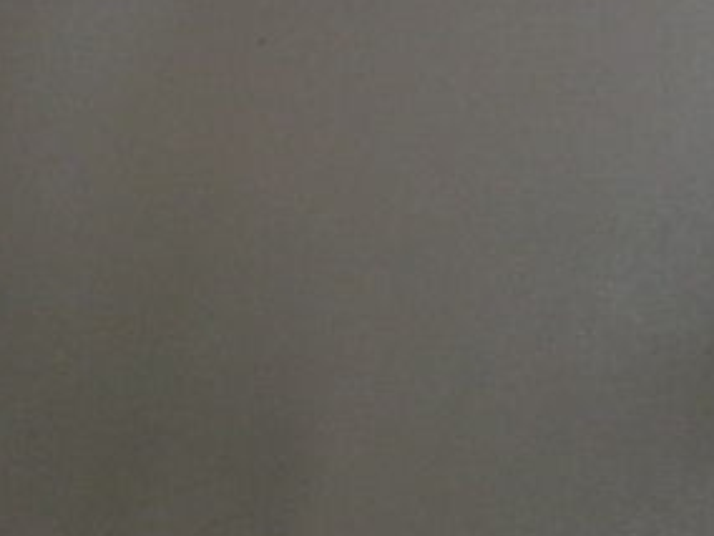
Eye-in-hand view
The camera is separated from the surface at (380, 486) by 29.3 centimeters.
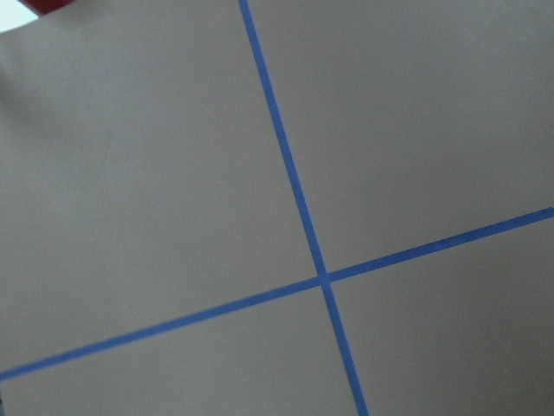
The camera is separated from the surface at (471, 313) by 39.3 centimeters.
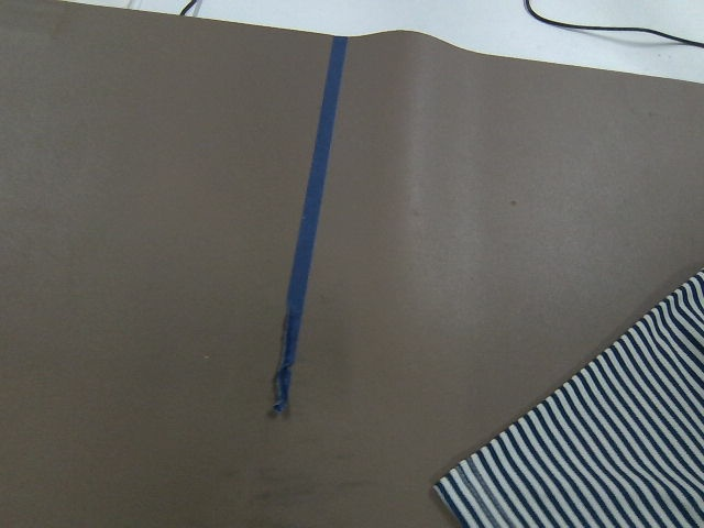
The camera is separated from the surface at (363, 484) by 24.6 centimeters.
